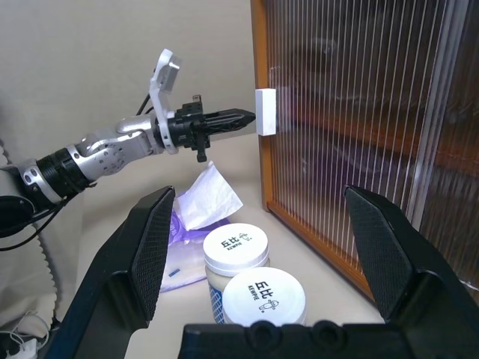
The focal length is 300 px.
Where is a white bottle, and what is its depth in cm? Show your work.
Location: (268, 295)
Opposite edges: (222, 298), (304, 296)
Apparent size = √((304 - 222)² + (298 - 296)²) = 82 px
Real size ≈ 5.3 cm
Distance from the camera = focal length · real size / apparent size = 300 · 5.3 / 82 = 19.4 cm
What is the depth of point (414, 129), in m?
0.201
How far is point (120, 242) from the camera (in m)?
0.074
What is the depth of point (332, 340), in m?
0.061
